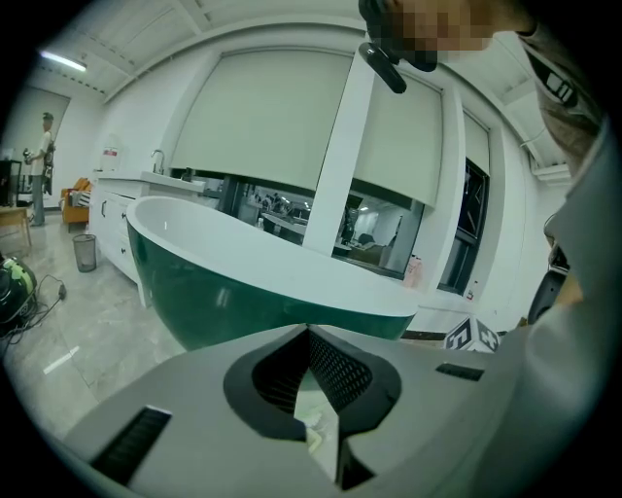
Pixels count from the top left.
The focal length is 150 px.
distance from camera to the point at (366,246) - 141 cm
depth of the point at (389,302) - 66 cm
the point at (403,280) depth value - 107 cm
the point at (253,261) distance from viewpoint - 86 cm
